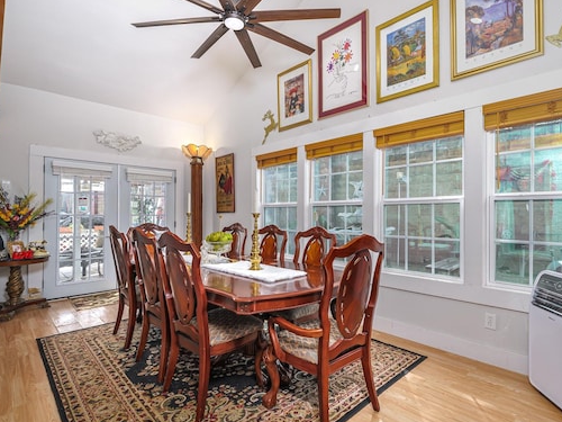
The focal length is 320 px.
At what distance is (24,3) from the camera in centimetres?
336

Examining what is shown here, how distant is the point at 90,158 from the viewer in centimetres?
470

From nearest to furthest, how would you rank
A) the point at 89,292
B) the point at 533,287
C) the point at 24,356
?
1. the point at 533,287
2. the point at 24,356
3. the point at 89,292

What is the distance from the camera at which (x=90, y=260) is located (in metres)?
4.81

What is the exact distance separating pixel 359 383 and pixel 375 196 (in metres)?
1.73

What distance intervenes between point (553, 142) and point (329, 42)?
2.48m

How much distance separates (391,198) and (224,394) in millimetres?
2245

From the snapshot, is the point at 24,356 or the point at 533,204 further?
the point at 24,356

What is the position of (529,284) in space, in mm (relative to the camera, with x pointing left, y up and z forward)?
(-1881, -549, 2296)

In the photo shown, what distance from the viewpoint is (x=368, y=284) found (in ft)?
5.69

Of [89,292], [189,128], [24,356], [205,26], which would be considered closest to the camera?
[24,356]

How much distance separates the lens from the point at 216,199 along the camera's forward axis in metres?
5.47

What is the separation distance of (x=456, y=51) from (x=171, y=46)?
3392mm

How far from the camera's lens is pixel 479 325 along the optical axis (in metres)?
2.47

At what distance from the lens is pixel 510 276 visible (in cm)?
238

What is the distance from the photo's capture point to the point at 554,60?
210 cm

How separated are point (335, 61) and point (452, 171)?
6.01 feet

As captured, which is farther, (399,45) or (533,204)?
(399,45)

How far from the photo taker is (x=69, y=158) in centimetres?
453

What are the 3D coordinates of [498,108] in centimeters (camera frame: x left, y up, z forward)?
(-167, 78, 233)

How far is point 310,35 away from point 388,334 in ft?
11.6

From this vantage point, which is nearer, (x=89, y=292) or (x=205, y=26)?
(x=205, y=26)

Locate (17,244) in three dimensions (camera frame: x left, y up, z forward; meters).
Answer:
(3.08, -0.39, 3.91)
